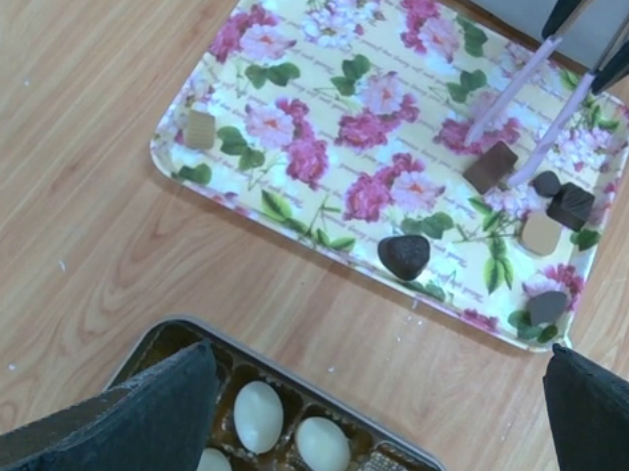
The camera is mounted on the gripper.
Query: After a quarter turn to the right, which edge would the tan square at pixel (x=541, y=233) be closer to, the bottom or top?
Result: bottom
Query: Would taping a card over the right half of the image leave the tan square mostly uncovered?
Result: no
